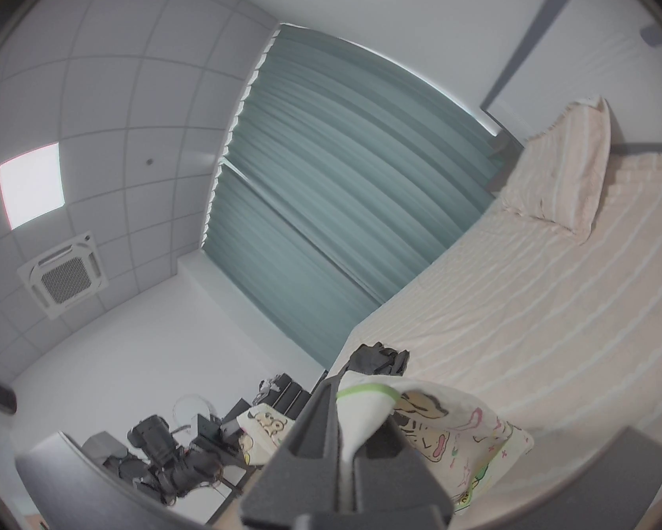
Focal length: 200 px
<question>Quick one: the spot at pixel column 329, row 262 or the spot at pixel column 385, row 156, which is farther out from the camera?</question>
<answer>the spot at pixel column 329, row 262</answer>
<question>At what distance from the camera does the spot at pixel column 341, row 265 appear?</question>
<answer>around 2.03 meters</answer>
<question>As seen in the photo, which lies farther from the camera: the spot at pixel column 255, row 143 or the spot at pixel column 411, row 229?</question>
<answer>the spot at pixel column 255, row 143</answer>
